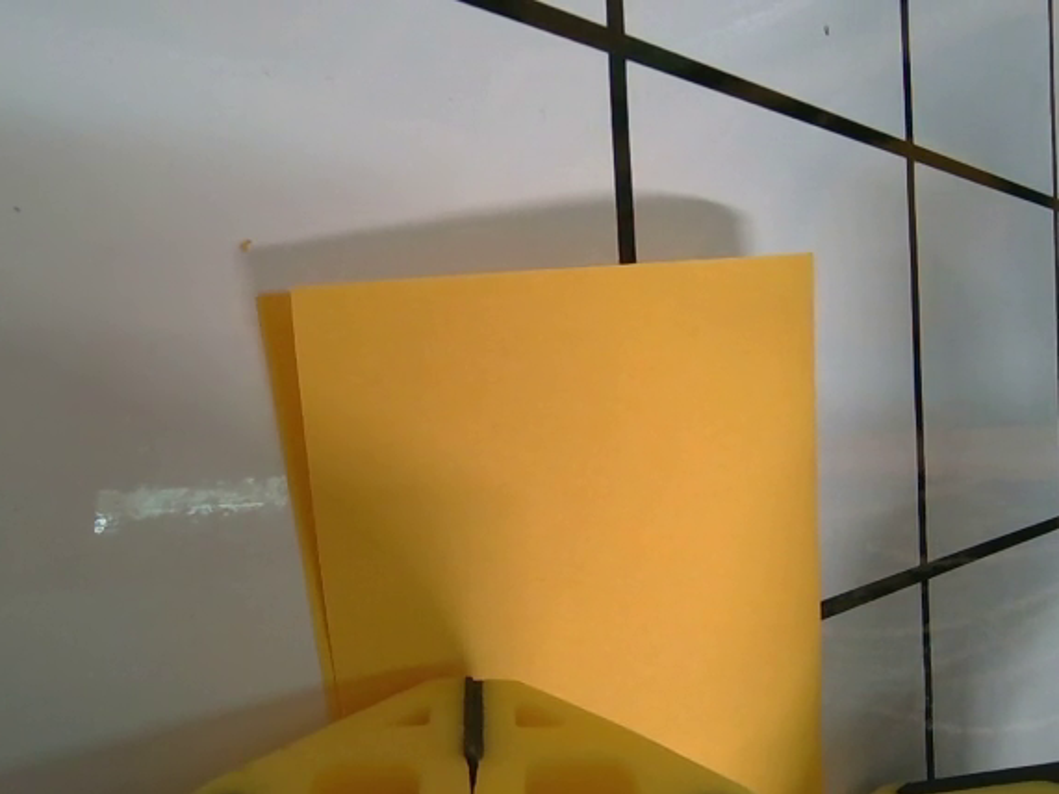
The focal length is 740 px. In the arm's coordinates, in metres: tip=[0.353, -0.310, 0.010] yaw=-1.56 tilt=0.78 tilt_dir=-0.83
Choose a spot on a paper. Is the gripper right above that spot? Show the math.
Paper: at (559, 464)
Spot straight below the gripper: (457, 709)
Offset right in the image ≈ 0.014 m
Offset up in the image ≈ 0.033 m
Image right, in the arm's axes = (cos(yaw), sin(yaw)) = (cos(-1.56), sin(-1.56)) = (0.011, -1.000)
Image up, in the arm's axes = (-sin(yaw), cos(yaw)) = (1.000, 0.011)
Move = offset right × image right + offset up × image up = 0.014 × (0.011, -1.000) + 0.033 × (1.000, 0.011) = (0.033, -0.014) m
New position = tip + move = (0.353, -0.310) + (0.033, -0.014) = (0.386, -0.324) m
Distance to move = √(0.033² + (-0.014)²) = 0.036 m
Lined up (within 0.02 m)? 0.036 ≥ 0.02, so no
